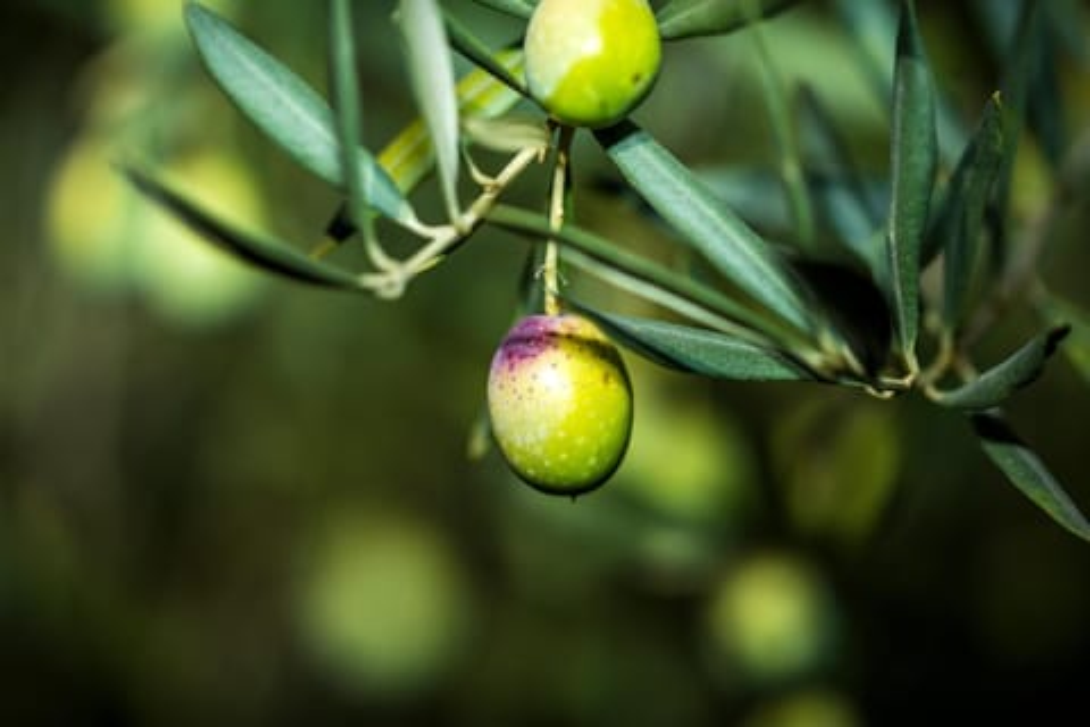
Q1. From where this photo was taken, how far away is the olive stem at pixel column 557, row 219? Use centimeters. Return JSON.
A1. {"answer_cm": 29.1}

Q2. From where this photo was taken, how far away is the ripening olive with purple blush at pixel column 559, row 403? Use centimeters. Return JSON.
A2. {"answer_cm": 29.0}

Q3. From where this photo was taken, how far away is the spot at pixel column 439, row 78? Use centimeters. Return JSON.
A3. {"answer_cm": 27.5}

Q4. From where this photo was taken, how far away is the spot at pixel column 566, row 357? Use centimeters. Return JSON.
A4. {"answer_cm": 29.3}

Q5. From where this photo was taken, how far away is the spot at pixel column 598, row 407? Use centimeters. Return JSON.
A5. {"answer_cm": 29.2}

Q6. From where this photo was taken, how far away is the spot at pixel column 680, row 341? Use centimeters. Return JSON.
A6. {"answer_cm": 28.8}

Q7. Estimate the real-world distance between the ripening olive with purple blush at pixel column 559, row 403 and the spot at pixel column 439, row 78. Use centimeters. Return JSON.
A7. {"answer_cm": 4.3}

